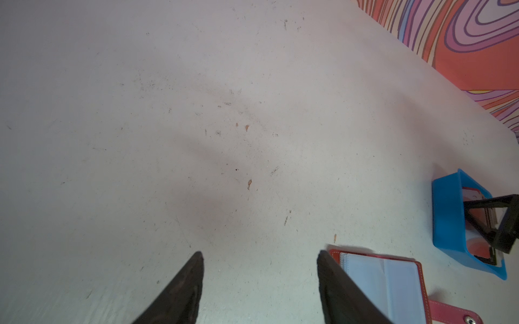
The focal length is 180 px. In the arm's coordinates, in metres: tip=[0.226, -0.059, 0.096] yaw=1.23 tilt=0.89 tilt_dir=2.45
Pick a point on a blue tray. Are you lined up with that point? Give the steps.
Blue tray: pixel (447, 197)
Spot straight below the gripper: (222, 249)
Error right in the picture ≈ 0.339 m
Error up in the picture ≈ 0.059 m
Picture right, in the arm's axes = (cos(yaw), sin(yaw)) = (cos(1.23), sin(1.23)) = (0.334, 0.942)
Picture up, in the arm's axes = (-sin(yaw), cos(yaw)) = (-0.942, 0.334)
Move = error right × picture right + error up × picture up = 0.339 × (0.334, 0.942) + 0.059 × (-0.942, 0.334) = (0.058, 0.339) m
Goal = tip + move = (0.226, -0.059) + (0.058, 0.339) = (0.284, 0.280) m
Distance to move = √(0.058² + 0.339²) = 0.344 m
Lined up (within 0.02 m)? 0.344 ≥ 0.02, so no
